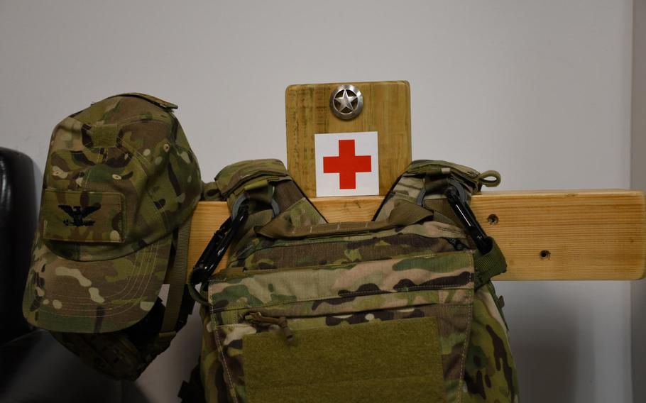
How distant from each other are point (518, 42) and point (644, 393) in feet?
2.27

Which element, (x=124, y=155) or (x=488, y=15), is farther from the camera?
(x=488, y=15)

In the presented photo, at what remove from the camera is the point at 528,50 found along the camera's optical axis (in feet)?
3.24

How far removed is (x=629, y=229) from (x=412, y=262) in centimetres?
26

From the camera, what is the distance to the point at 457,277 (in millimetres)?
550

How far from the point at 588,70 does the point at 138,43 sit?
2.89ft

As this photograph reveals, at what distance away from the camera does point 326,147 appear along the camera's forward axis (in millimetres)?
694

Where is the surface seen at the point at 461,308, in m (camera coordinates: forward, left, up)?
(0.55, -0.14, -0.11)

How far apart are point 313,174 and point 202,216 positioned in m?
0.15

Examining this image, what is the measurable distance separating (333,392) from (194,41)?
78cm

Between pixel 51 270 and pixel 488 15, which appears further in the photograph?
pixel 488 15

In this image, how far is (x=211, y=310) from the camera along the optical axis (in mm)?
562

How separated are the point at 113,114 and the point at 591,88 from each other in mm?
837

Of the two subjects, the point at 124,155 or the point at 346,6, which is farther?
the point at 346,6

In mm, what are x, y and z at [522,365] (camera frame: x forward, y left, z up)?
(1049, -399, -326)

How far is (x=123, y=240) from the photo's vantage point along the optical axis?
59cm

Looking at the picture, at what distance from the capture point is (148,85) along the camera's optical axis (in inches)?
42.2

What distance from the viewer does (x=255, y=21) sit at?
3.40 feet

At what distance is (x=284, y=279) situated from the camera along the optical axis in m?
0.56

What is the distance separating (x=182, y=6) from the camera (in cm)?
105

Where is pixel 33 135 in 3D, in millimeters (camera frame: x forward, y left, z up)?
(1127, 622, 142)
